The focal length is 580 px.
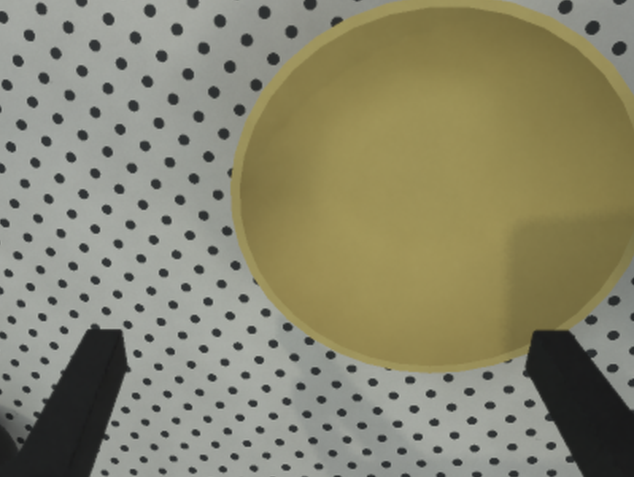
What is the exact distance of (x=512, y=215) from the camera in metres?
0.203

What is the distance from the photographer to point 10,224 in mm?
227

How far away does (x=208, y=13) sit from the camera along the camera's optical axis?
0.603ft

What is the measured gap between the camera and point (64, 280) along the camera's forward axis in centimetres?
23.7

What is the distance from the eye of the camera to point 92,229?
0.225 m

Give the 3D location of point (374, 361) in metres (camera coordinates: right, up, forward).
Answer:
(0.019, -0.042, 0.202)

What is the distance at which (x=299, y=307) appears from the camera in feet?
0.651

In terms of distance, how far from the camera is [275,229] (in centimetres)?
19.6

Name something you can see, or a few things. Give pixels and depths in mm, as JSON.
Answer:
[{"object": "bowl", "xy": [442, 183], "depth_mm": 201}]

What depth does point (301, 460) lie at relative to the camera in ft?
0.889

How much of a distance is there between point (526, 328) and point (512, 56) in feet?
0.286

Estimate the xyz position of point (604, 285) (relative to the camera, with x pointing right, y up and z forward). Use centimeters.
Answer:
(8.6, -1.4, 18.2)
